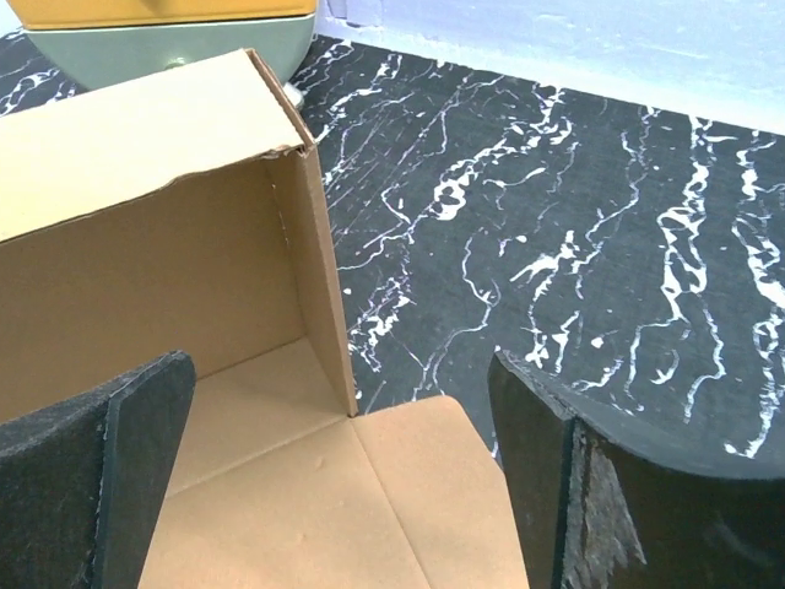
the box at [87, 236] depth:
20.7 cm
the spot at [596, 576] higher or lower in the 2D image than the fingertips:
Lower
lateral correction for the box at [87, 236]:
Left: 10.0 cm
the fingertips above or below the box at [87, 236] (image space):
Below
